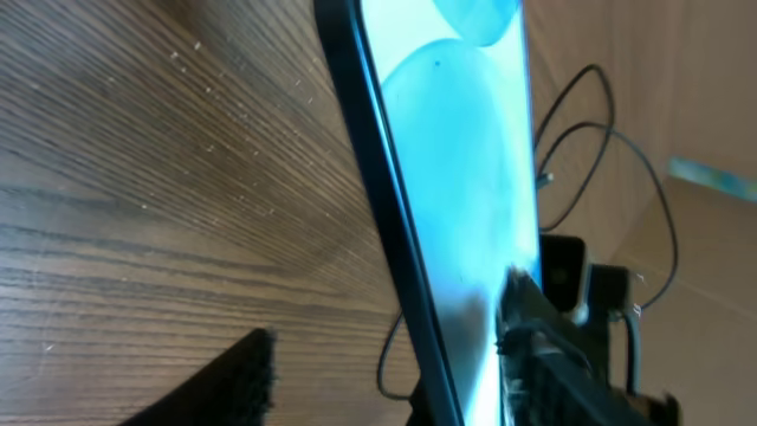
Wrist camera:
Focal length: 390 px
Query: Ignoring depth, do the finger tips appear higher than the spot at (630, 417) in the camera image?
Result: yes
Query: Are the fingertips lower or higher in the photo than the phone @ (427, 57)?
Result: lower
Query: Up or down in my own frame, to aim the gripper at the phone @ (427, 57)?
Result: up
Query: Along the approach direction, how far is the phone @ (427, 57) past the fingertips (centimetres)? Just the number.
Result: 0.6
